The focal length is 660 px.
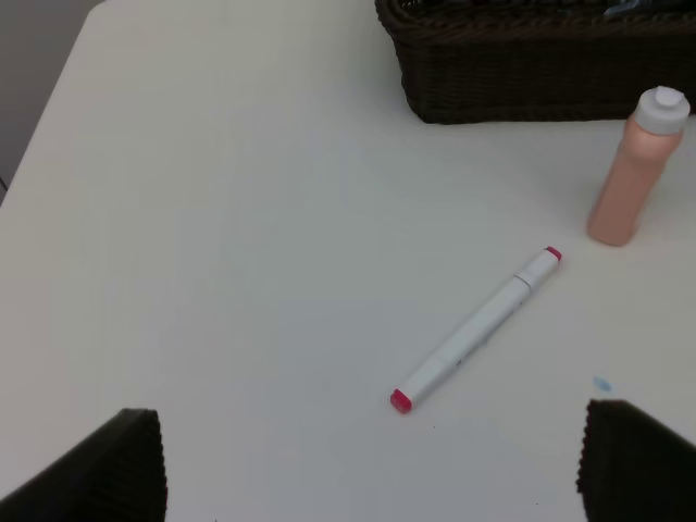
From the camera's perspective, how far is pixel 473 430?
35.6cm

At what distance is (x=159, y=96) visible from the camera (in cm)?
55.0

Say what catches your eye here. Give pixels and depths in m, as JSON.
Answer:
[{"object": "marker", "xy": [475, 330], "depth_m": 0.383}]

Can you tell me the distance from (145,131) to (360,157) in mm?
173

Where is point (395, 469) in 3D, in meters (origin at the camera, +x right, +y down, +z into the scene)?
(0.021, 0.106, 0.345)

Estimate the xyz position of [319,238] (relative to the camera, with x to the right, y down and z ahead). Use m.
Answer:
(-0.024, -0.018, 0.446)

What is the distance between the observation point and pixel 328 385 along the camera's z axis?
0.38 metres

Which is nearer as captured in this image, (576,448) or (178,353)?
(576,448)

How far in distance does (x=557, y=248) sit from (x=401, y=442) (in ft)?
0.55

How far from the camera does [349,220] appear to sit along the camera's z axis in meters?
0.46

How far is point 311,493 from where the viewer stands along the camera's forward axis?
0.34m

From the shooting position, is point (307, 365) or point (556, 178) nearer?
point (307, 365)

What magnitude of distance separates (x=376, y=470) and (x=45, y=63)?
2.317 ft

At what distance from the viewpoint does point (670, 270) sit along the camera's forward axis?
1.366ft

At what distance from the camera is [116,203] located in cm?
47.4

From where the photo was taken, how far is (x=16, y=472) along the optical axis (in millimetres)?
352

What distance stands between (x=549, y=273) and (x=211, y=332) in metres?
0.21

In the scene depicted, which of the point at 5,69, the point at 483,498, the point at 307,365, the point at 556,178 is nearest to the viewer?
the point at 483,498
